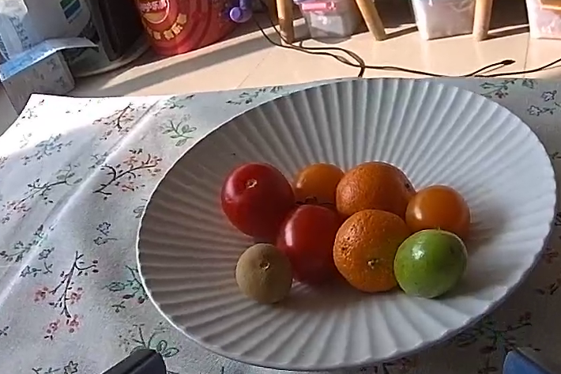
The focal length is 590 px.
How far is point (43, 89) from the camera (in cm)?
137.3
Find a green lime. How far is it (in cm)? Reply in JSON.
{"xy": [428, 263], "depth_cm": 22.4}
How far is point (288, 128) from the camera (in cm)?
35.1
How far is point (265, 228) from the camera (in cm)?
28.7
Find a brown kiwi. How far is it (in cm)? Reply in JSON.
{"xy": [262, 273], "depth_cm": 25.3}
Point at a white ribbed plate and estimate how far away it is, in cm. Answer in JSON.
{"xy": [355, 346], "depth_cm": 21.8}
